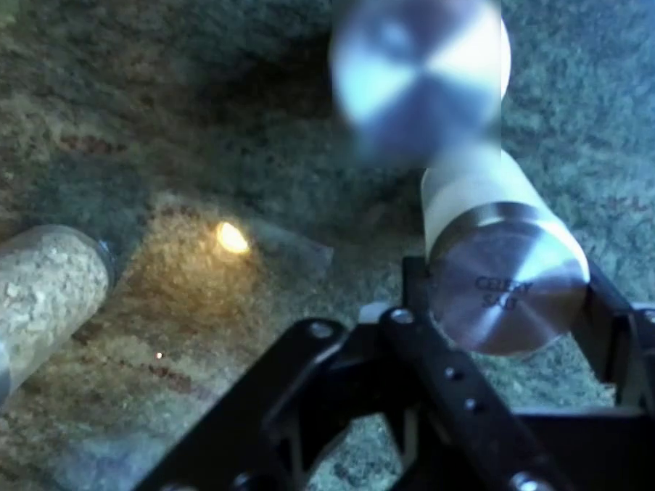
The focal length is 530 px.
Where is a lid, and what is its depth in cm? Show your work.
Position in the image: (508, 261)
Opposite edges: (432, 278), (588, 278)
Apparent span = 588 - 432 = 156 px
Real span ≈ 4.3 cm
Distance from the camera = focal length * real span / apparent span = 530 * 4.3 / 156 = 14.6 cm
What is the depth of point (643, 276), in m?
0.256
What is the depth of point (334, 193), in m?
0.233
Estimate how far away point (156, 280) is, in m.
0.238
